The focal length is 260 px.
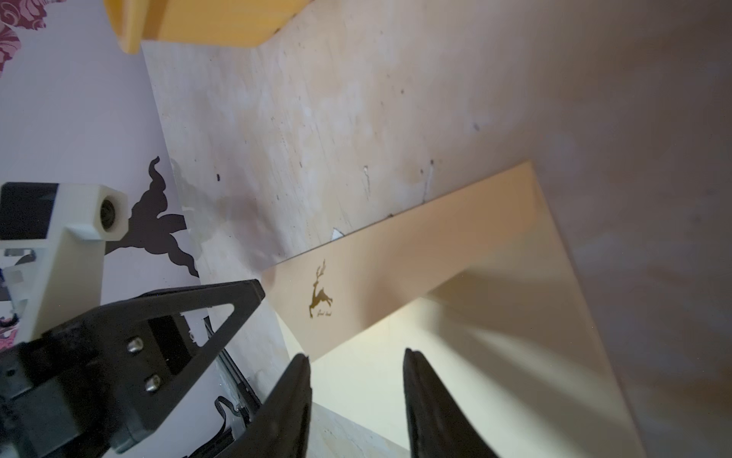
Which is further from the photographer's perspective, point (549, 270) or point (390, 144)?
point (390, 144)

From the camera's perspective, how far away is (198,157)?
31.0 cm

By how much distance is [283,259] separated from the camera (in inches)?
7.84

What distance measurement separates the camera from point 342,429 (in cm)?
19.5

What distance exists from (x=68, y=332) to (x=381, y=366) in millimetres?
154

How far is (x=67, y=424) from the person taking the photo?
110mm

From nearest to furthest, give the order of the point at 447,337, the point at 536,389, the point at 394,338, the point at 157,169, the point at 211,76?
the point at 536,389 → the point at 447,337 → the point at 394,338 → the point at 211,76 → the point at 157,169

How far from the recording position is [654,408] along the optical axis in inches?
2.54

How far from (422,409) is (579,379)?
0.155 ft

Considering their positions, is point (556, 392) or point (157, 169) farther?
point (157, 169)

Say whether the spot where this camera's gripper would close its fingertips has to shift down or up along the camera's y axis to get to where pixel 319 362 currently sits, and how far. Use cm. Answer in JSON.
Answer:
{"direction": "down", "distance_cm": 5.0}

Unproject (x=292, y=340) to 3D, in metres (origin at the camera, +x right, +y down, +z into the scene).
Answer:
(-0.056, 0.097, 0.223)

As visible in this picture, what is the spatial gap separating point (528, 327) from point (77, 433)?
0.609ft

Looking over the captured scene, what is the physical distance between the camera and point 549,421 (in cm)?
8.4

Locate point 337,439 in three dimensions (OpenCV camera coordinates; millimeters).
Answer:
(-16, 165, 207)

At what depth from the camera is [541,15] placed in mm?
62

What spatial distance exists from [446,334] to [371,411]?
9.2 cm

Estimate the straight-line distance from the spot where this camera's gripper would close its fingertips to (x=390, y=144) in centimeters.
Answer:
8.0

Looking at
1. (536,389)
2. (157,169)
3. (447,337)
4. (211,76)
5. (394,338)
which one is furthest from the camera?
(157,169)

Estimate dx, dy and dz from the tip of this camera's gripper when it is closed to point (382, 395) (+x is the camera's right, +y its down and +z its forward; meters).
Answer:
(0.014, 0.043, 0.052)

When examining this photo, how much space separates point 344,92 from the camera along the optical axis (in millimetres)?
113

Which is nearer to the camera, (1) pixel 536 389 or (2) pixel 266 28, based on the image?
(1) pixel 536 389

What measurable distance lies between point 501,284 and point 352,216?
0.071 m

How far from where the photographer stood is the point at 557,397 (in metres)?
0.080

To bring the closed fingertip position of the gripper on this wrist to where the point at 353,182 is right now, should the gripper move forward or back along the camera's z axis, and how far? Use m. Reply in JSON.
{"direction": "forward", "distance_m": 0.028}

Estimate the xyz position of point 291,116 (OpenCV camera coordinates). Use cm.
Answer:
(-3.8, -5.5, 14.7)

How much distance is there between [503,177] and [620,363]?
0.178 feet
